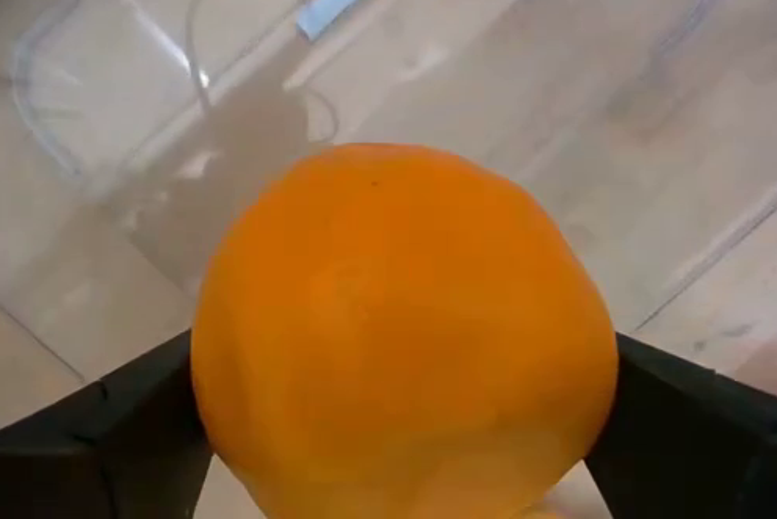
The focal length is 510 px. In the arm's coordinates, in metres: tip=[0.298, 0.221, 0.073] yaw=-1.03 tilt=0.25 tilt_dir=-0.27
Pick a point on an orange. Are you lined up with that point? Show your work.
Orange: pixel (403, 331)
Where the gripper would land: (384, 330)
Offset right in the image ≈ -0.009 m (as if seen from straight overhead; perspective puts the point's pixel right of the landing spot)
Offset up in the image ≈ 0.015 m
Image right, in the arm's axes = (cos(yaw), sin(yaw)) = (cos(-1.03), sin(-1.03)) = (0.515, -0.857)
Image up, in the arm's axes = (-sin(yaw), cos(yaw)) = (0.857, 0.515)
Move = offset right × image right + offset up × image up = -0.009 × (0.515, -0.857) + 0.015 × (0.857, 0.515) = (0.008, 0.015) m
Goal = tip + move = (0.298, 0.221) + (0.008, 0.015) = (0.306, 0.236) m
Distance to move = √(0.008² + 0.015²) = 0.017 m
Lined up (within 0.02 m)? 0.017 < 0.02, so yes
